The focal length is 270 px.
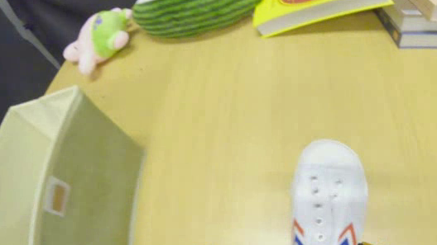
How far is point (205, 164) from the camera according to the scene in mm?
373

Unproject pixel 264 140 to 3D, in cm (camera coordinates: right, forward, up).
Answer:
(6.3, 36.2, -2.9)

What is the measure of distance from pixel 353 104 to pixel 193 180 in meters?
0.259

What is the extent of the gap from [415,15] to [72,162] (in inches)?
22.06

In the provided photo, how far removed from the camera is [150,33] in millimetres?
592

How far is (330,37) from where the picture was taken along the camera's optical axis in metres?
0.446

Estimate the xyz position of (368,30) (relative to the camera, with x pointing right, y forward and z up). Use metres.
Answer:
(0.276, 0.428, 0.217)

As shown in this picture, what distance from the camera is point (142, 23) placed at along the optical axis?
22.23 inches

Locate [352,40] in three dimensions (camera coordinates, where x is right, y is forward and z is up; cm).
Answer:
(23.4, 42.3, 18.0)

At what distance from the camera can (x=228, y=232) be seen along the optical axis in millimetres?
303

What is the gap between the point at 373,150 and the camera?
29.4cm

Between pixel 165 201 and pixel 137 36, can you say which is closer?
pixel 165 201

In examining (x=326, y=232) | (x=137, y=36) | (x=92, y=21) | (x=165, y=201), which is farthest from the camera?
(x=137, y=36)

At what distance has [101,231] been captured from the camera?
30.4 centimetres

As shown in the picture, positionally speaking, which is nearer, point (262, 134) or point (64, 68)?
point (262, 134)

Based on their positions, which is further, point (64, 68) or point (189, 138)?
point (64, 68)

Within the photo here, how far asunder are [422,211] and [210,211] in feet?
0.879

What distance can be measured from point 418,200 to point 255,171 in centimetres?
21.4

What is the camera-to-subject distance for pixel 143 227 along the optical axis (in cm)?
34.8

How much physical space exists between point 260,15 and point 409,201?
0.468m

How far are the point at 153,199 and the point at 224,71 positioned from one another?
0.915 ft

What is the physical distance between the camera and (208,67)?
1.637ft

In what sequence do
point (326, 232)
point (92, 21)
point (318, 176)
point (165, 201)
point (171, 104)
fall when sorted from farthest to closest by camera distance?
point (92, 21) > point (171, 104) > point (165, 201) > point (318, 176) > point (326, 232)
